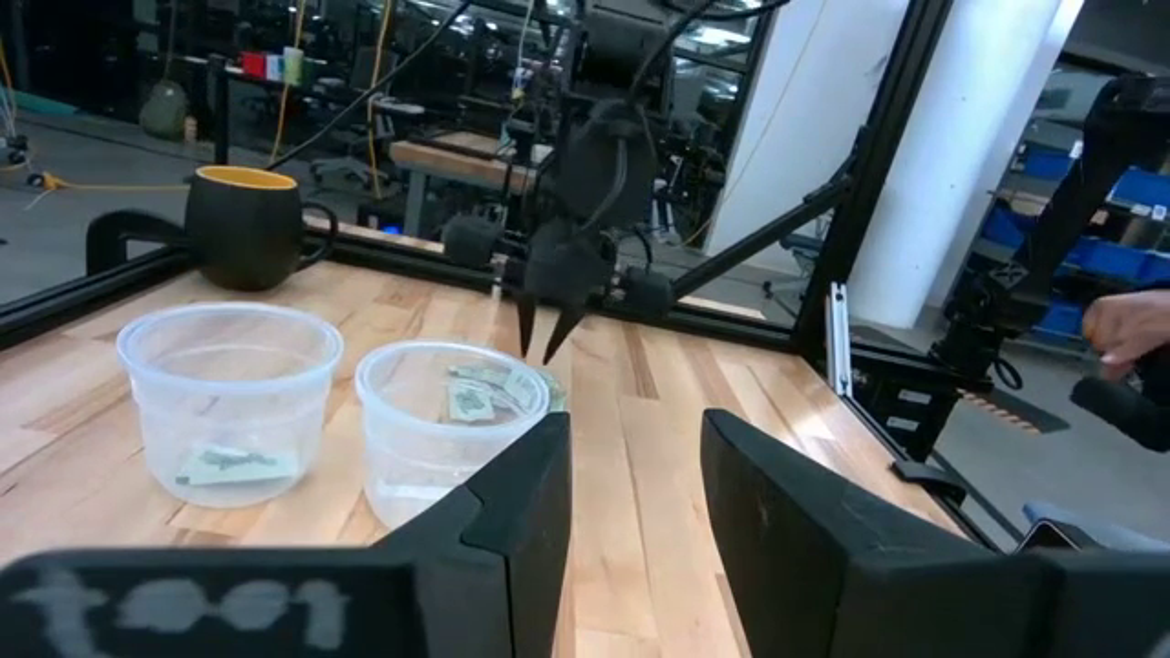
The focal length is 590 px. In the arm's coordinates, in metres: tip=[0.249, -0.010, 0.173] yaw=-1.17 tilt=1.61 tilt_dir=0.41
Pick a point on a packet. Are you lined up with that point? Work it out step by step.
Packet: at (229, 461)
Going straight down, the gripper lands: below the picture
Offset right in the picture ~ -0.166 m
Offset up in the picture ~ 0.166 m
Picture right, in the arm's axes = (cos(yaw), sin(yaw)) = (cos(-1.17), sin(-1.17)) = (0.390, -0.921)
Picture up, in the arm's axes = (-sin(yaw), cos(yaw)) = (0.921, 0.390)
Move = offset right * picture right + offset up * picture up = -0.166 * (0.390, -0.921) + 0.166 * (0.921, 0.390) = (0.088, 0.218) m
Target = tip + move = (0.249, -0.010) + (0.088, 0.218) = (0.337, 0.208) m
Distance to move = sqrt(0.088**2 + 0.218**2) = 0.235 m
Lined up (within 0.02 m)? 0.235 >= 0.02, so no
